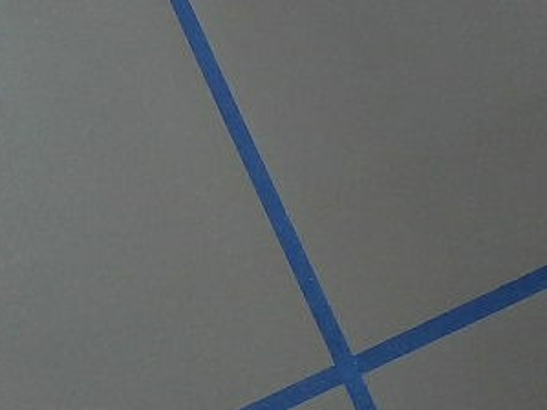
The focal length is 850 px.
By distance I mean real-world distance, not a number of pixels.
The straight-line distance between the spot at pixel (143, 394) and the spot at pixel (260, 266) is 91 mm.
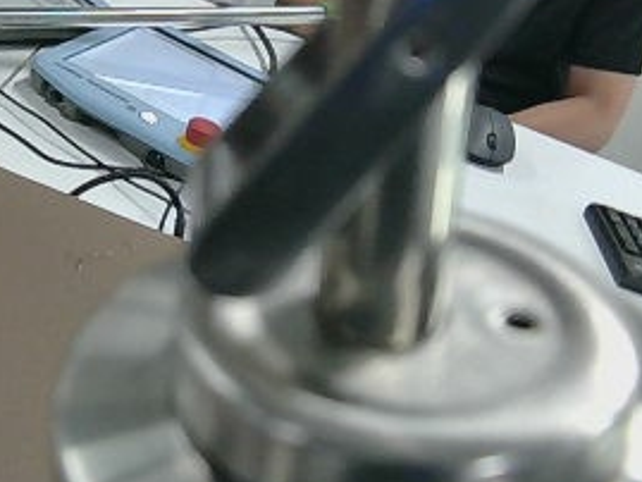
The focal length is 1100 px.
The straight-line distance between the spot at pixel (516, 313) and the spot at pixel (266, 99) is 44 mm.
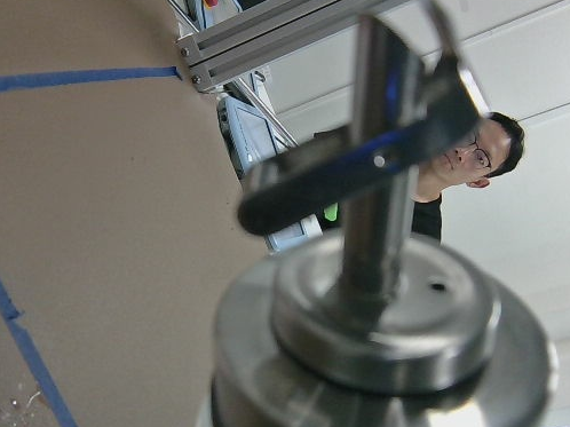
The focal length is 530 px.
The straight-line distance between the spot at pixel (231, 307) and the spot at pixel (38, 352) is 199 mm.
